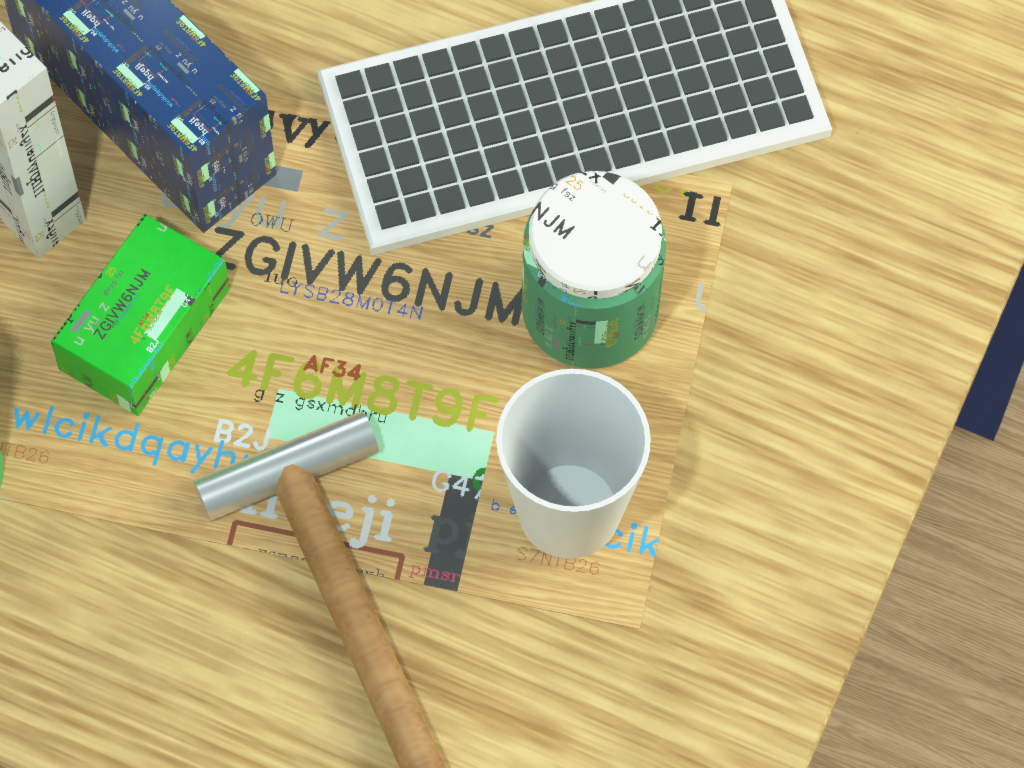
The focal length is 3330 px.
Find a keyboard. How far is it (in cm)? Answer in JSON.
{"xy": [564, 108], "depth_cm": 210.0}
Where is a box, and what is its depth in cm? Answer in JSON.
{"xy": [141, 314], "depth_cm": 201.1}
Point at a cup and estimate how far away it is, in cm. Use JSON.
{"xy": [572, 458], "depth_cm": 201.0}
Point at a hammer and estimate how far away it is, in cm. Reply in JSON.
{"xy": [331, 565], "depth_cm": 196.9}
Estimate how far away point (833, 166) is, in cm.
210.4
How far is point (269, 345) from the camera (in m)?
2.05
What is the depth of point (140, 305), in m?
2.01
